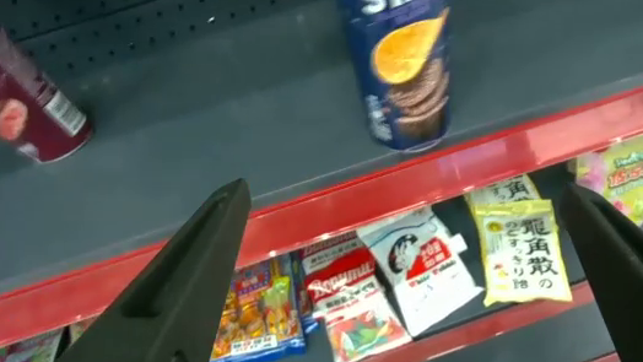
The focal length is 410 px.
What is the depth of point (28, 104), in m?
0.344
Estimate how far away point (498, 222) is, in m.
0.713
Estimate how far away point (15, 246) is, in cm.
32.2
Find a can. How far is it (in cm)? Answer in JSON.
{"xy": [395, 15], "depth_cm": 22.9}
